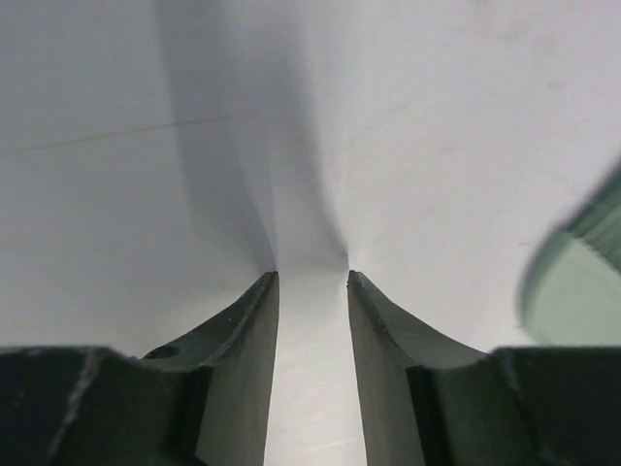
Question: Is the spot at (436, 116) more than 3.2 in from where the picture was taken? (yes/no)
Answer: Yes

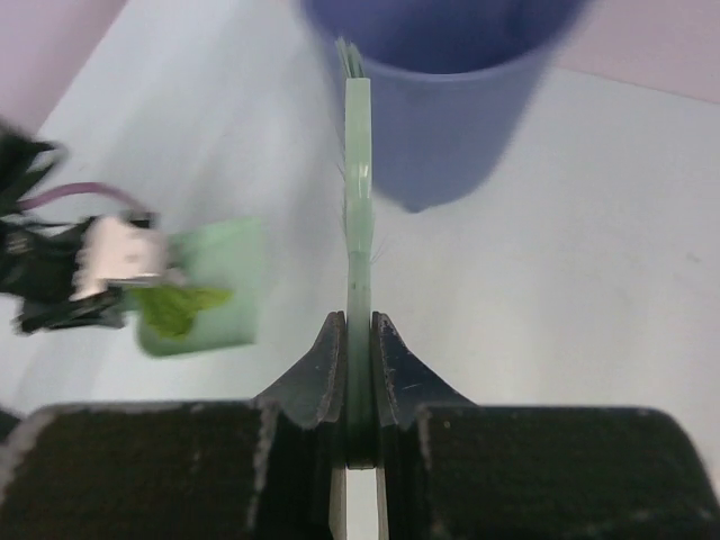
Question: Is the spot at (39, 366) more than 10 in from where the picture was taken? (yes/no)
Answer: Yes

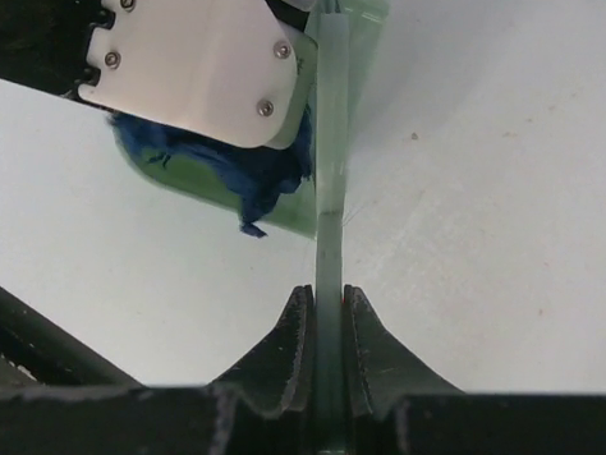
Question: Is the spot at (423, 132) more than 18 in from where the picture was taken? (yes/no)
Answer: No

